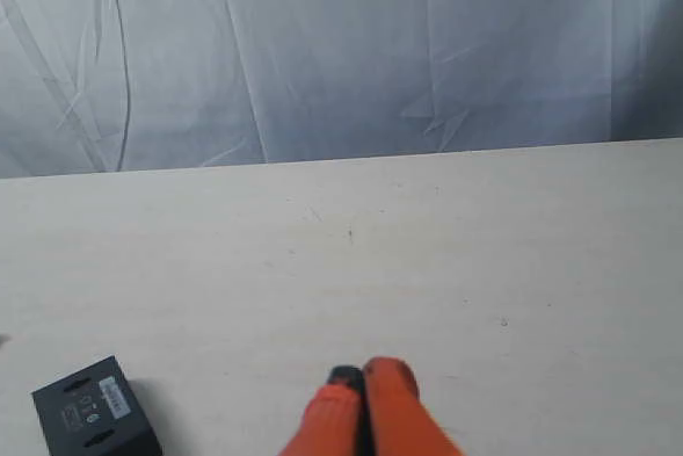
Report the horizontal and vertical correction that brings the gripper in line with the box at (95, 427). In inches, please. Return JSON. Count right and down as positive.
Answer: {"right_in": -6.0, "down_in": 5.4}
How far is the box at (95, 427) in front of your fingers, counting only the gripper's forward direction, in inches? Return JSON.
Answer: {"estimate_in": 7.0}
